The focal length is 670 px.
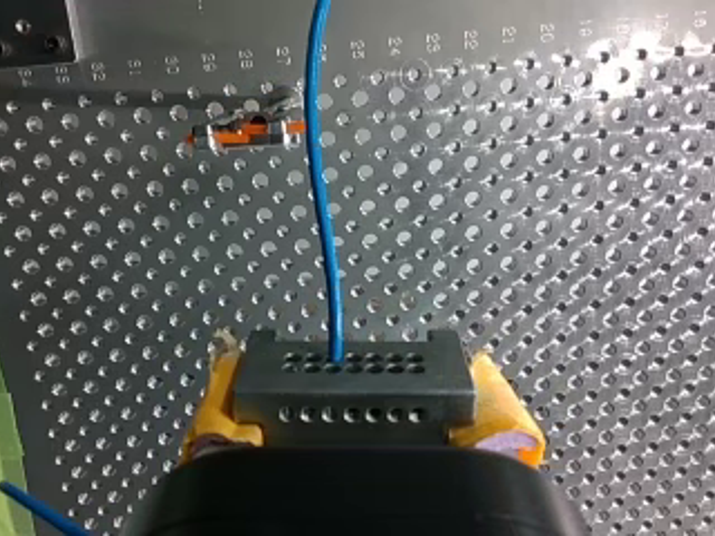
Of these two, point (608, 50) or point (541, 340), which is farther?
point (541, 340)

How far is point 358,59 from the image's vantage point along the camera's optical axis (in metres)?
0.364

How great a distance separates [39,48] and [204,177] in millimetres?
106

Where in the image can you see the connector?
(354, 371)

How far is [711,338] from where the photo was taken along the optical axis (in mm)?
416

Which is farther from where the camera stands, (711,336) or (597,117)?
(711,336)

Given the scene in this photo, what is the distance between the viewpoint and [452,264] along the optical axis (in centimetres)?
39.7

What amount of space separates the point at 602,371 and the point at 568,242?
0.087 metres

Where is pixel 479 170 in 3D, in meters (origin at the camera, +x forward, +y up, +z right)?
(0.382, 0.055, 0.068)

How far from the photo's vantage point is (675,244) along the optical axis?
397 mm

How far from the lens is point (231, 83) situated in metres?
0.366

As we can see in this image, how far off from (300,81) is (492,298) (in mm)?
167

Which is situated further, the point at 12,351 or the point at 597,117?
the point at 12,351

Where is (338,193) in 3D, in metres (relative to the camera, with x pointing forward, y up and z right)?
(0.384, 0.043, -0.011)

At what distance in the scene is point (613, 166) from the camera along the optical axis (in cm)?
38.3

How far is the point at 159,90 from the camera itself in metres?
0.367

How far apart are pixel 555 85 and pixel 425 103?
0.070 m

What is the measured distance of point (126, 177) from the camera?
0.379 meters

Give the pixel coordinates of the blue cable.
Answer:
[320,168]
